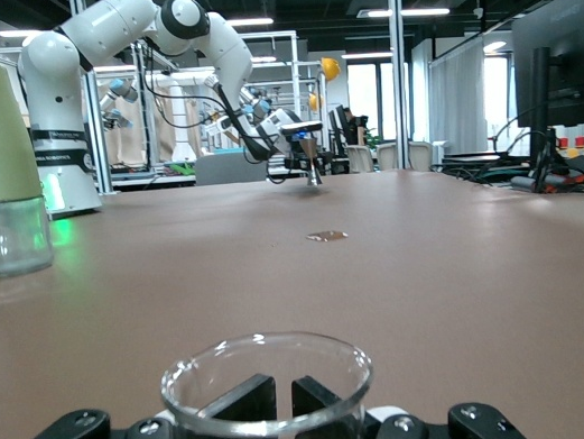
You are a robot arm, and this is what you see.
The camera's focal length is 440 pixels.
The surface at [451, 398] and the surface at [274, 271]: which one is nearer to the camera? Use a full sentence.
Comparing the surface at [451, 398] with the surface at [274, 271], the nearer to the camera is the surface at [451, 398].
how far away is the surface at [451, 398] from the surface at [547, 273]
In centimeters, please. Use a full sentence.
Measured point to point, the surface at [547, 273] and the surface at [451, 398] are 21.7 cm apart.
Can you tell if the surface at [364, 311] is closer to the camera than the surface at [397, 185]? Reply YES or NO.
YES.
